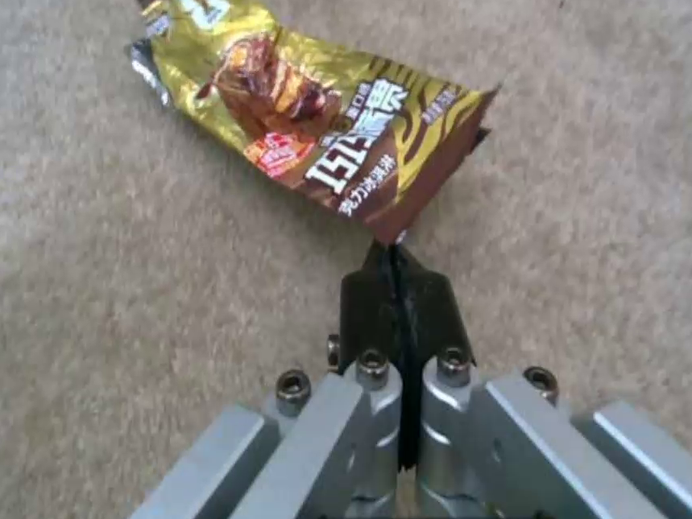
What's farther from the viewpoint: the surface at (160, 44) or the surface at (416, 385)?
Answer: The surface at (160, 44) is the more distant one.
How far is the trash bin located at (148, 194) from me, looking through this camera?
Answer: I can't tell, because I don't see any trash bin.
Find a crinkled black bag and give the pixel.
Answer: No crinkled black bag in view, so I can't say.
Find a gold wrapper. Give the pixel, then the depth in meters.
Answer: (318, 126), 0.163 m
distance from camera to the surface at (33, 0)?
Answer: The surface at (33, 0) sits about 0.251 m away.
